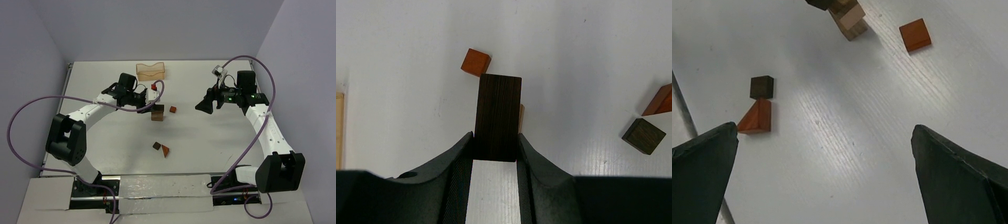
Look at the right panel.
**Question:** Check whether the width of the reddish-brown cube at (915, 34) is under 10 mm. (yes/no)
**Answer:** no

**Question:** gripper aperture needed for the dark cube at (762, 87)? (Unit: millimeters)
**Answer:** About 33 mm.

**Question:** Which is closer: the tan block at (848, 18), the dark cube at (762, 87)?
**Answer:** the tan block

